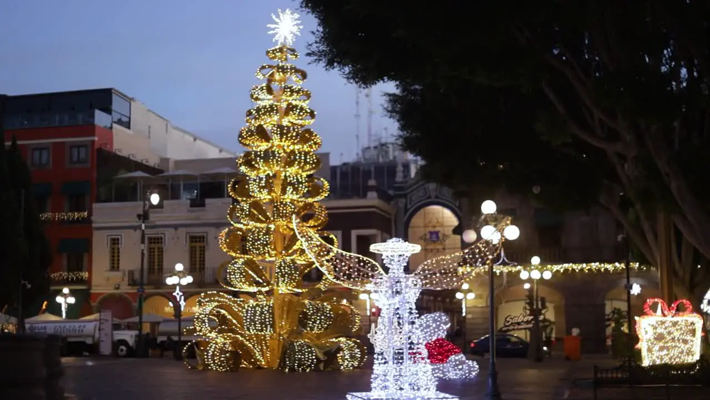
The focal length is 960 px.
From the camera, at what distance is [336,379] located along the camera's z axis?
925 inches

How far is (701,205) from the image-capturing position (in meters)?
17.8

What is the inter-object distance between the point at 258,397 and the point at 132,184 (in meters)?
35.4

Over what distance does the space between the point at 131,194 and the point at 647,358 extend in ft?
119

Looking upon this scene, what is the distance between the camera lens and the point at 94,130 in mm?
51562

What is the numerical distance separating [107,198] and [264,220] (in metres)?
27.3

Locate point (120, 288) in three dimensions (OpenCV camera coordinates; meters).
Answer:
(-12.14, 4.58, 50.00)

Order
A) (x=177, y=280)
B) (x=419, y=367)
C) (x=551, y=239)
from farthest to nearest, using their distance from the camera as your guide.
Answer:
(x=551, y=239)
(x=177, y=280)
(x=419, y=367)

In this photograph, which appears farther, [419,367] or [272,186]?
[272,186]

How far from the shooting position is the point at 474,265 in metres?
19.5

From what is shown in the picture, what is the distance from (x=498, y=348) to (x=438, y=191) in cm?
1221

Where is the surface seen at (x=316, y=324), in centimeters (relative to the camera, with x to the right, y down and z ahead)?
(-107, 344, 2677)

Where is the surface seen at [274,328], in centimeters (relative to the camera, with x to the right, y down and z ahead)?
(-223, 354, 2670)

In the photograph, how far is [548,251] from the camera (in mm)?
45406

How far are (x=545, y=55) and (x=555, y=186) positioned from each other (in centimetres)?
581

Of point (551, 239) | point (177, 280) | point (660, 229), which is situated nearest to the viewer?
point (660, 229)

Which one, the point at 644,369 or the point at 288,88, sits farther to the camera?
the point at 288,88

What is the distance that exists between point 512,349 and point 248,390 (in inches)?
899

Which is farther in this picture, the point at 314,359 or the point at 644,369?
the point at 314,359

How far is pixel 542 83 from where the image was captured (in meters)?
18.9

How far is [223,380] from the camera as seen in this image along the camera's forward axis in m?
22.9

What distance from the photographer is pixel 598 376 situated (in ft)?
68.0

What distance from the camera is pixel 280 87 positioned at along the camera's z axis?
28328 millimetres
